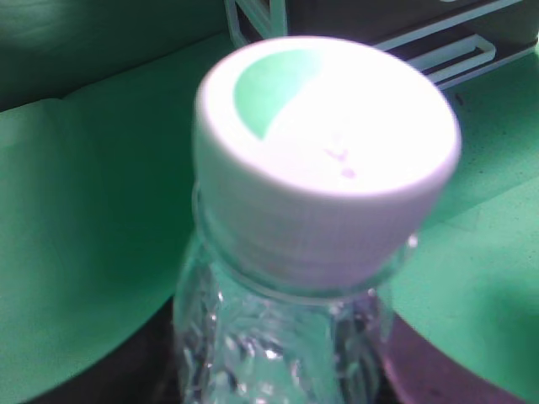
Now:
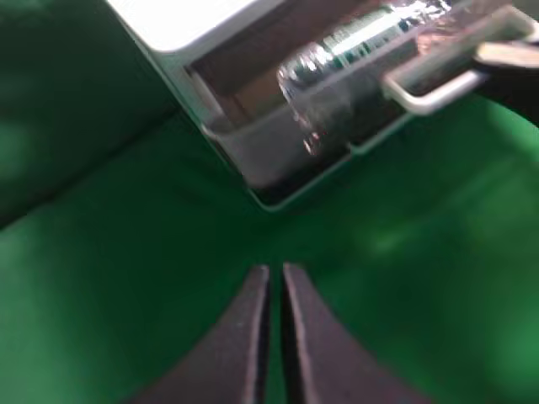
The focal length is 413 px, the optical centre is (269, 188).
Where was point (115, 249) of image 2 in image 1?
[120, 148]
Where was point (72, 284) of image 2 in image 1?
[59, 173]
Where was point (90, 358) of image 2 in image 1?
[60, 250]
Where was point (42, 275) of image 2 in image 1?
[27, 159]
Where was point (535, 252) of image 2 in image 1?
out of view
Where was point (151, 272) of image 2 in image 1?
[155, 176]
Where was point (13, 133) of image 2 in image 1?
out of view
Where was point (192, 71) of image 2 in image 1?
out of view
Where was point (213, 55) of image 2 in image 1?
out of view
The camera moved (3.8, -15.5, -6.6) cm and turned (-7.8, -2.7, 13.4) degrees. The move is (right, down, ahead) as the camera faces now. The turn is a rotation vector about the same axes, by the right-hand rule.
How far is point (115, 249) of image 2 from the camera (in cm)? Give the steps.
Match in image 1: (120, 148)
Lens distortion: small
Corrected for the turn = (120, 148) rotated by (7.8, 2.7, -13.4) degrees = (127, 126)
Parallax in y = 126 - 249 = -123 px
Pixels from centre = 126 - 188 = -62 px
Depth = (focal length * move down - pixels from centre * move ahead) / parallax = (413 * (-15.5) - (-62) * (-6.6)) / (-123) = (-6401.5 - 409.2) / (-123) = -6810.7 / (-123) = 55.4 cm
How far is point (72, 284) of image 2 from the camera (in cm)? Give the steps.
Match in image 1: (59, 173)
Lens distortion: small
Corrected for the turn = (59, 173) rotated by (7.8, 2.7, -13.4) degrees = (77, 164)
Parallax in y = 164 - 284 = -120 px
Pixels from centre = 164 - 188 = -24 px
Depth = (focal length * move down - pixels from centre * move ahead) / parallax = (413 * (-15.5) - (-24) * (-6.6)) / (-120) = (-6401.5 - 158.4) / (-120) = -6559.9 / (-120) = 54.7 cm
